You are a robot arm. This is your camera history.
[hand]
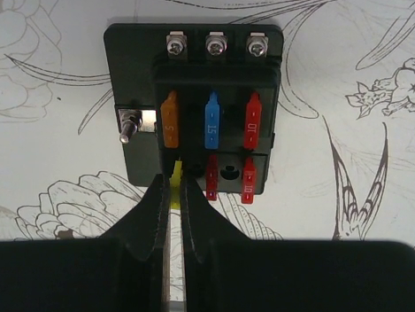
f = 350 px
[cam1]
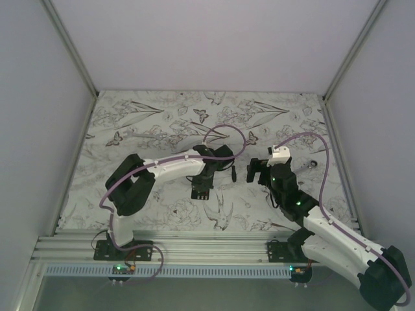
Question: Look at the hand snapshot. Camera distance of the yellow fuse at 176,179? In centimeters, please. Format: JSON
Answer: {"estimate_cm": 13.6}

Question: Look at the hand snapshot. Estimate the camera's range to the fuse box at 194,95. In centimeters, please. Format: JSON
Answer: {"estimate_cm": 12.8}

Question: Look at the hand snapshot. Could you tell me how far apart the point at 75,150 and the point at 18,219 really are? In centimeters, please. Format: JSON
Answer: {"estimate_cm": 8.2}

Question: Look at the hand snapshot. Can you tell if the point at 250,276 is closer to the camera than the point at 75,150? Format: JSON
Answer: {"estimate": true}

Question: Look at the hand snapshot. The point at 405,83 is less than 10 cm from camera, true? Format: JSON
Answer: {"estimate": false}

